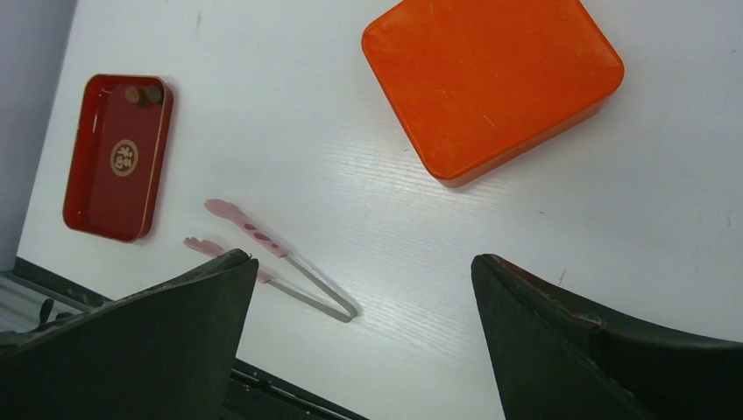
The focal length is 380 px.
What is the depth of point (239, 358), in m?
0.478
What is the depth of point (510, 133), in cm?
32.8
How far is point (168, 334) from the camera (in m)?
0.084
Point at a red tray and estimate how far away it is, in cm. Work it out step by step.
Position in the image: (95, 122)
Edges: (103, 236), (132, 75)
Apparent size = sqrt((132 - 103)^2 + (236 - 75)^2) = 164 px
True size ≈ 24.6 cm
Depth = focal length * true size / apparent size = 380 * 24.6 / 164 = 57.0 cm
